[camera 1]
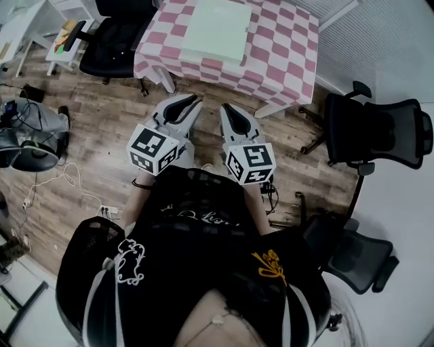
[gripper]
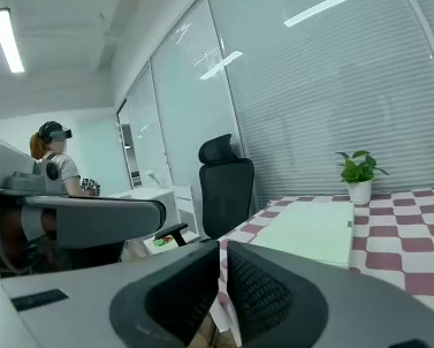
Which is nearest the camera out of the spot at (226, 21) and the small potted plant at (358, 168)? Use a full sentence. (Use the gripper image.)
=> Looking at the spot at (226, 21) and the small potted plant at (358, 168), the camera sits closer to the small potted plant at (358, 168).
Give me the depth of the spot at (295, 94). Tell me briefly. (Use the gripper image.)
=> The camera depth at the spot at (295, 94) is 80 centimeters.
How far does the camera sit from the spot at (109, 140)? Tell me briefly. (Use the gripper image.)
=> The spot at (109, 140) is at a depth of 324 centimeters.
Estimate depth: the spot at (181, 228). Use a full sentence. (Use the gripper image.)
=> Along the camera's viewing axis, the spot at (181, 228) is 122 centimeters out.
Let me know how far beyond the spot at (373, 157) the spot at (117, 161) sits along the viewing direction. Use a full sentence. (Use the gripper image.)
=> The distance from the camera to the spot at (117, 161) exceeds that to the spot at (373, 157) by 271 centimeters.
